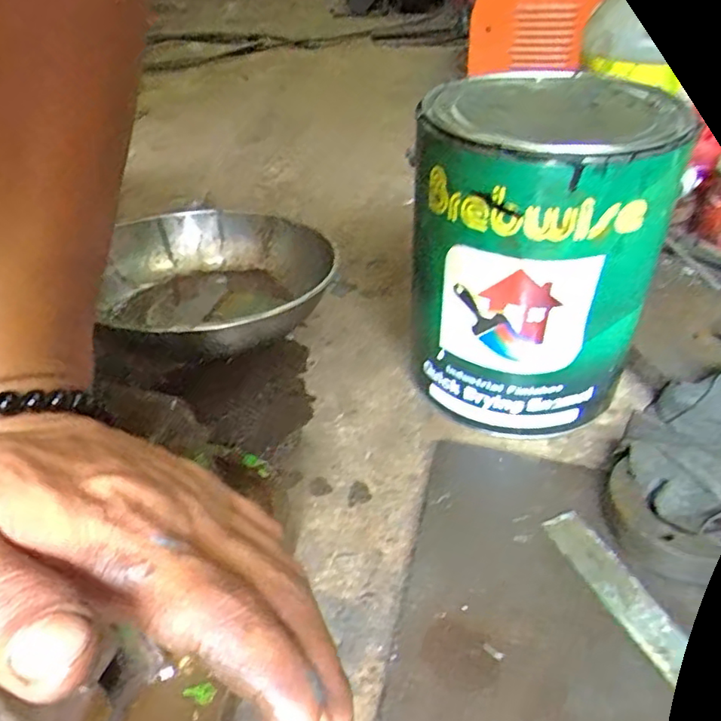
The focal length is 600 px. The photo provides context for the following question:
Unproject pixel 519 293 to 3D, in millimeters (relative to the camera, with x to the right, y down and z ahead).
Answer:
(95, -40, 357)

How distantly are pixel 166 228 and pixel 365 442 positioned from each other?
36.2cm

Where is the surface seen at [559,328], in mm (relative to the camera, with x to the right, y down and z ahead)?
(123, -20, 371)

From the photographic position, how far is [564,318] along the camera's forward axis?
36.6cm

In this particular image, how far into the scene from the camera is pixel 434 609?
31.5 centimetres

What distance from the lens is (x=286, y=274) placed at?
63.3 centimetres

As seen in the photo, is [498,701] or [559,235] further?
[559,235]

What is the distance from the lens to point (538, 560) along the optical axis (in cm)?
34.2

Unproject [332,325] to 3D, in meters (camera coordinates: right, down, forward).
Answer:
(-0.026, -0.033, 0.567)

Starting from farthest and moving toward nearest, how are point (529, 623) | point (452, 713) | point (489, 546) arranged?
point (489, 546) > point (529, 623) > point (452, 713)

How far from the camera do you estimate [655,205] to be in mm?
334

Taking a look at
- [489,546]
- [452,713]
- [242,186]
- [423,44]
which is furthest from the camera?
[423,44]

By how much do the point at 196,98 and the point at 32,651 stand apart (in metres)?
1.351

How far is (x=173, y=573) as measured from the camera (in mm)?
145

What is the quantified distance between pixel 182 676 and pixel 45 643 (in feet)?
0.604

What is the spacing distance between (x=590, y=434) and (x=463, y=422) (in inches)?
3.62

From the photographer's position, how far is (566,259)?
0.339 m

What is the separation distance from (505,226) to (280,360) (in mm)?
249

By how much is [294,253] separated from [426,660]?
16.95 inches

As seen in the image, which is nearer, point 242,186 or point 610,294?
point 610,294

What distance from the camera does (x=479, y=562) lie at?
0.341 metres

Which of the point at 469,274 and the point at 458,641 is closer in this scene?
the point at 458,641

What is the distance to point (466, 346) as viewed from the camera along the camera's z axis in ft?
1.315
